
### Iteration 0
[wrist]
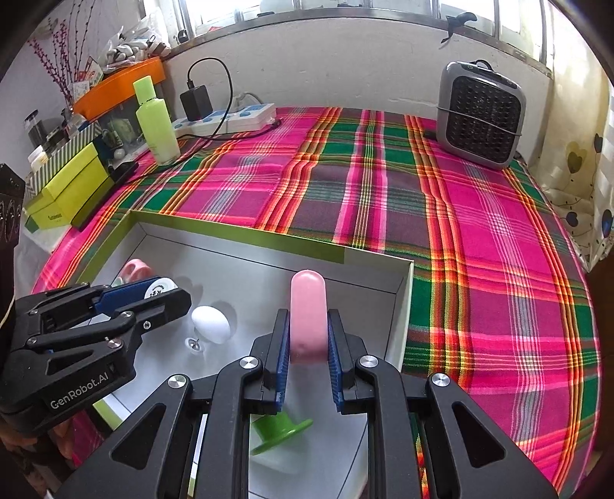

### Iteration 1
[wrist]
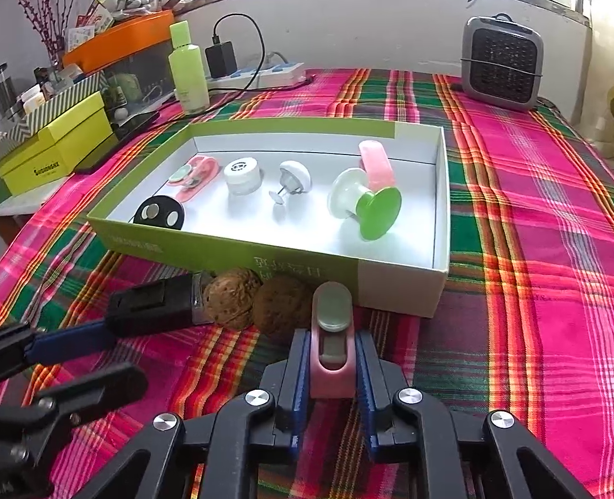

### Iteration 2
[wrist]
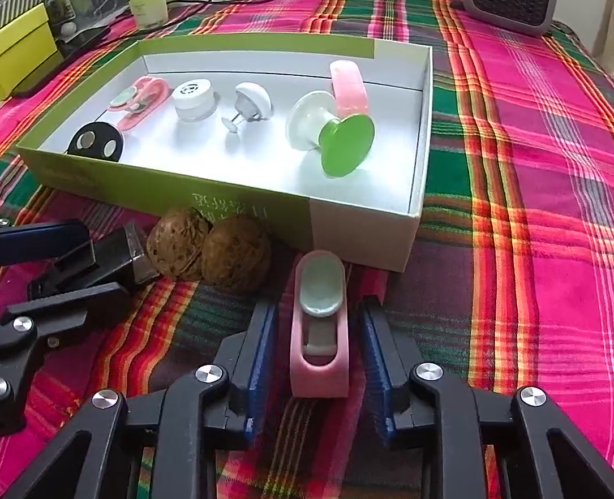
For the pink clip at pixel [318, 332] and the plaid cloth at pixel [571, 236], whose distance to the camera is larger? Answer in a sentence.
Comparing the pink clip at pixel [318, 332] with the plaid cloth at pixel [571, 236], the object at greater depth is the plaid cloth.
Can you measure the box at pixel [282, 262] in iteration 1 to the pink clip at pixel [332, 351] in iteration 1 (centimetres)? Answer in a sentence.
As the crow flies, the box at pixel [282, 262] in iteration 1 to the pink clip at pixel [332, 351] in iteration 1 is 4.8 cm.
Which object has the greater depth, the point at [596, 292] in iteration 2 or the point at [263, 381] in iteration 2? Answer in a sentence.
Between the point at [596, 292] in iteration 2 and the point at [263, 381] in iteration 2, the object deeper in the scene is the point at [596, 292] in iteration 2.
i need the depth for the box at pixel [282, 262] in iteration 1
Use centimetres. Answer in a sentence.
Measured from the camera, the box at pixel [282, 262] in iteration 1 is 13.9 cm away.
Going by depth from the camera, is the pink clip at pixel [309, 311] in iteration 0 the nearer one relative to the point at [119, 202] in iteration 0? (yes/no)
Yes.
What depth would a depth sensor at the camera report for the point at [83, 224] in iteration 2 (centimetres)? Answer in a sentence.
The depth of the point at [83, 224] in iteration 2 is 15.1 cm.
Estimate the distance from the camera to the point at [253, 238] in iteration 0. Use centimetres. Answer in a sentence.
The point at [253, 238] in iteration 0 sits 14.4 cm from the camera.
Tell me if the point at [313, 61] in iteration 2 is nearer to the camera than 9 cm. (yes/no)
No.
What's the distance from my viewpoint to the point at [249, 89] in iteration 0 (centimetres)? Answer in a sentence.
The point at [249, 89] in iteration 0 lies at roughly 44.1 cm from the camera.
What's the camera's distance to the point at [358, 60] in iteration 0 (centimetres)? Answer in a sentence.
From where the picture was taken, the point at [358, 60] in iteration 0 is about 34.1 cm away.
